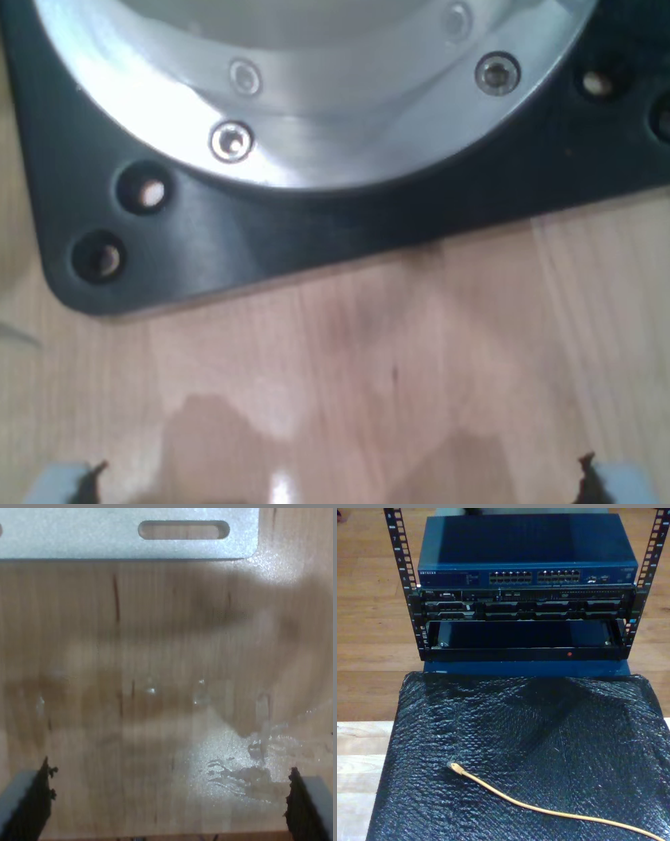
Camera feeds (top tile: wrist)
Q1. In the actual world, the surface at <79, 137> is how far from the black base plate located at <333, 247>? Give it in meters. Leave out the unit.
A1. 0.059

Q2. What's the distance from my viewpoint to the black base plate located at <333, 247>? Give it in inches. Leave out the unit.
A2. 6.7

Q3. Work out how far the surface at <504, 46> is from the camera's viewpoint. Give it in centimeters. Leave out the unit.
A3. 15.8

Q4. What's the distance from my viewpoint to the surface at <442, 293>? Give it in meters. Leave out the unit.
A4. 0.171

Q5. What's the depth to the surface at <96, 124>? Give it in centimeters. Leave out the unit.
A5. 17.7

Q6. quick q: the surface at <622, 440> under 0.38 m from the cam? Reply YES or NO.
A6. YES

